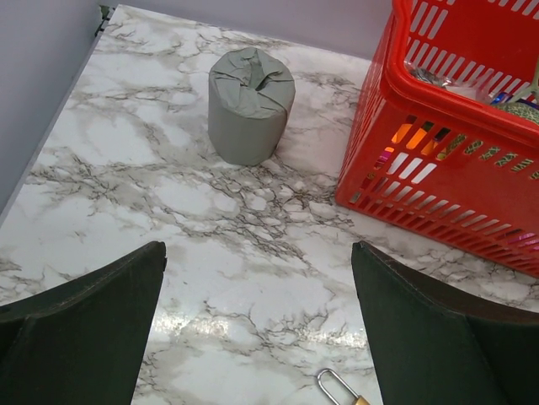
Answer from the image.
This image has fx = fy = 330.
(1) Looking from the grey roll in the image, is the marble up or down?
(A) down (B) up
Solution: (A) down
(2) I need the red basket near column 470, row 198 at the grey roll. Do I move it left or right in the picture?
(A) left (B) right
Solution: (A) left
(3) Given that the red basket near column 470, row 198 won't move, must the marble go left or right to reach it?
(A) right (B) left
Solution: (A) right
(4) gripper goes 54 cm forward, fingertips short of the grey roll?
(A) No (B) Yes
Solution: (A) No
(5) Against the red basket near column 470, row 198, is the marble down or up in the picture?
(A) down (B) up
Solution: (A) down
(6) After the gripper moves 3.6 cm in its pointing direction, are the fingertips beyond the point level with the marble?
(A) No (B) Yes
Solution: (A) No
